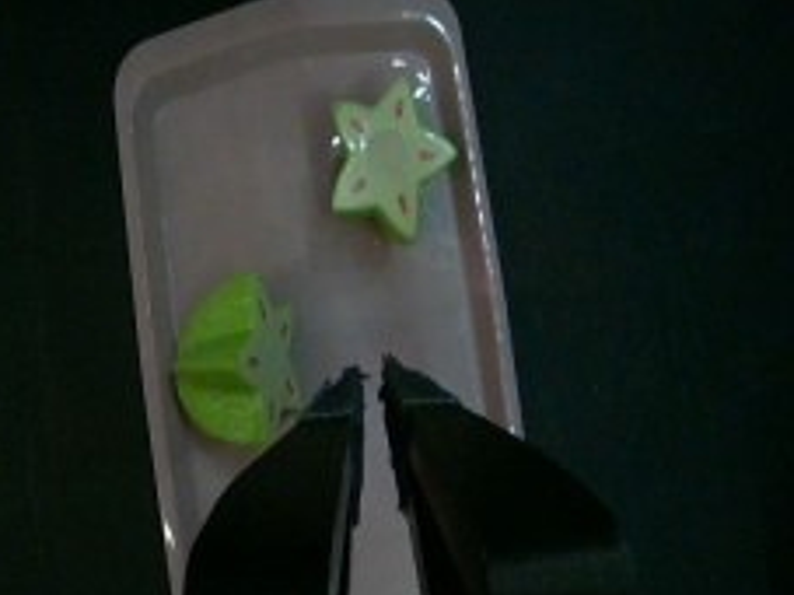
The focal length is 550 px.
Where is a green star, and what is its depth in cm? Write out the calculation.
Position in the image: (390, 155)
Edge pixels: (348, 159), (452, 159)
Size in the image = 452 − 348 = 104 px
Actual size ≈ 4.0 cm
Distance from the camera = focal length × actual size ÷ size in the image = 550 × 4.0 ÷ 104 = 21.2 cm
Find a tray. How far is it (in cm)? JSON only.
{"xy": [225, 124], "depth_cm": 23.3}
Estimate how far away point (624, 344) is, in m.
0.237
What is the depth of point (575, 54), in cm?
24.6
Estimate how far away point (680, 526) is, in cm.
23.3
